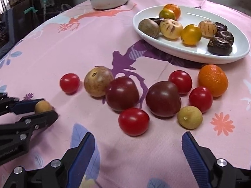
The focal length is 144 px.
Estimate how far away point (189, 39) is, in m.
0.225
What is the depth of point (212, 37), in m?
0.225
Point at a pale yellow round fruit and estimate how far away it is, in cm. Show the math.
Position in the image: (189, 117)
Endpoints: (181, 126), (198, 108)
Span in the image = √((198 - 181)² + (126 - 108)²) = 25 px
Actual span ≈ 2.6 cm
Depth = focal length · actual span / span in the image = 144 · 2.6 / 25 = 15.0 cm
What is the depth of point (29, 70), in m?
0.235
